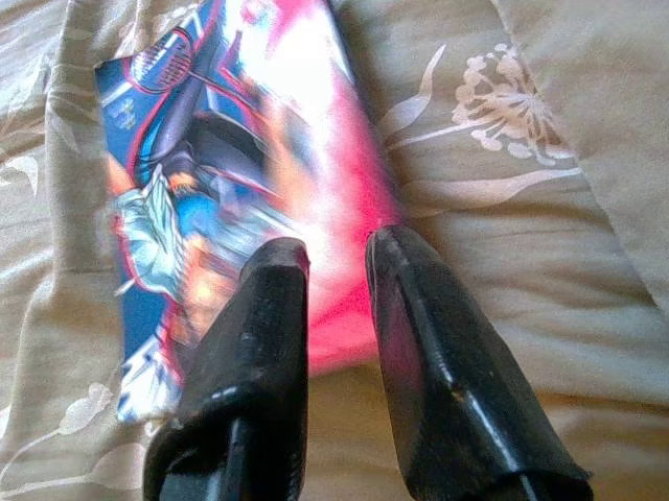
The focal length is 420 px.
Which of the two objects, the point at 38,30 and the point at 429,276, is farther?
the point at 38,30

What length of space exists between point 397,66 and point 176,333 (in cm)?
16.0

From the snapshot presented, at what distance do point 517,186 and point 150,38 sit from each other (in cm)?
22.9

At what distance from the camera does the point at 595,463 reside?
13.6cm

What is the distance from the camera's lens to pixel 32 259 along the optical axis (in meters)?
0.246

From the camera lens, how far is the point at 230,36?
0.778ft

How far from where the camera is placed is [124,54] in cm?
25.9

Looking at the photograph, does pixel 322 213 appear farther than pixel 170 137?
No

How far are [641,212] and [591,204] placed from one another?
0.072ft

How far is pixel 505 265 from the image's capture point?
0.522ft

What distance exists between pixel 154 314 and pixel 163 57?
146 millimetres

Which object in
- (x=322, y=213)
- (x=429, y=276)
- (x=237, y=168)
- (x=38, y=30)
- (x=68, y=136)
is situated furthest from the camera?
(x=38, y=30)

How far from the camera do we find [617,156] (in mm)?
135

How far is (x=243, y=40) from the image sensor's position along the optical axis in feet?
0.761

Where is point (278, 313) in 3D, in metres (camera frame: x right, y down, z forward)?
(-0.008, 0.010, 0.063)

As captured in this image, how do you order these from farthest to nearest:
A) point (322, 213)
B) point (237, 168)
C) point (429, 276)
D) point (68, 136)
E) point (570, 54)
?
point (68, 136)
point (237, 168)
point (322, 213)
point (570, 54)
point (429, 276)

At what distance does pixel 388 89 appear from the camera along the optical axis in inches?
7.52

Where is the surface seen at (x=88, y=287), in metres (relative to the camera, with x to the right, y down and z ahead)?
(-0.132, 0.022, 0.230)

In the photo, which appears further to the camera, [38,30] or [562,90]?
[38,30]

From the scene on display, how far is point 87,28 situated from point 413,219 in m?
0.260

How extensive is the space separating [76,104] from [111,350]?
0.521 ft

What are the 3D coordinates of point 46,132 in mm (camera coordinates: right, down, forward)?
(-181, -75, 269)

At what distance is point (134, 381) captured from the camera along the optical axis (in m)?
0.194
